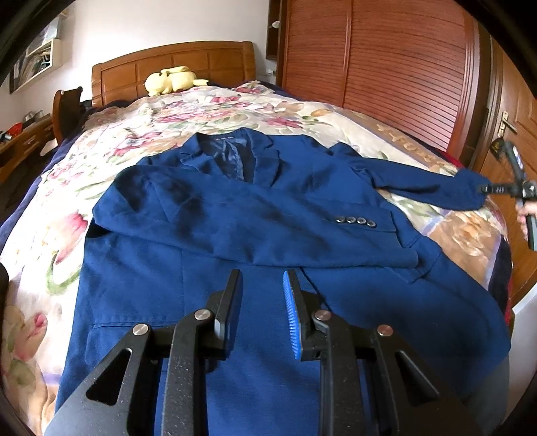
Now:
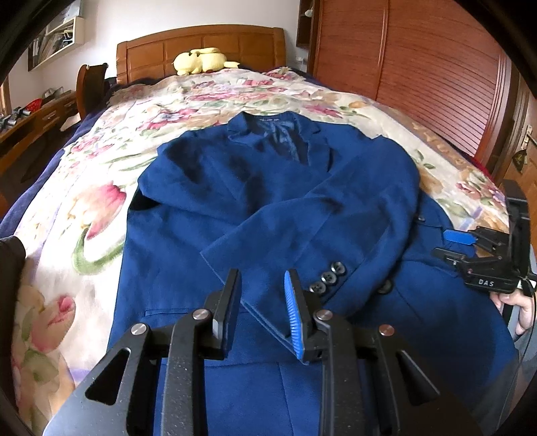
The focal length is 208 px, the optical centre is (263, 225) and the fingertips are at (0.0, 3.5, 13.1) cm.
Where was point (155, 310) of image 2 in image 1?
[99, 324]
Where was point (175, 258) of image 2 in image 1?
[117, 278]
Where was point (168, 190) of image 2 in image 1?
[114, 219]
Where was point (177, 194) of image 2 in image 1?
[120, 222]
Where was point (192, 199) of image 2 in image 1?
[131, 226]
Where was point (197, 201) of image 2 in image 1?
[135, 227]
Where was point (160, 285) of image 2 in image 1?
[104, 303]
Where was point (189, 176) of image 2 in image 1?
[131, 205]
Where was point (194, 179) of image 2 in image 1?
[136, 208]
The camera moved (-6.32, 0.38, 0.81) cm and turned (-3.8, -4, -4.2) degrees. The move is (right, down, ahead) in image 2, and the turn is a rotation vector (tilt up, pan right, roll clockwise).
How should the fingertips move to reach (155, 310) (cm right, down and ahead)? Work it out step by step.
In image 1: (99, 324)
Lens distortion: too large to triangulate
Depth by eye ≈ 14.0 cm
Right of the camera ≈ -8.7 cm
Down from the camera ≈ 6.8 cm
From the fingertips = (right, down, depth) - fingertips = (-8.7, 6.8, 14.0) - (0.0, 3.5, 13.1) = (-8.7, 3.3, 0.9) cm
Between the fingers? no
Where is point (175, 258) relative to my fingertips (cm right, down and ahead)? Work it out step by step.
In image 1: (117, 278)
Lens distortion: too large to triangulate
Depth by eye ≈ 17.9 cm
Right of the camera ≈ -8.2 cm
Down from the camera ≈ 3.0 cm
From the fingertips = (right, down, depth) - fingertips = (-8.2, 3.0, 17.9) - (0.0, 3.5, 13.1) = (-8.2, -0.5, 4.8) cm
Between the fingers? no
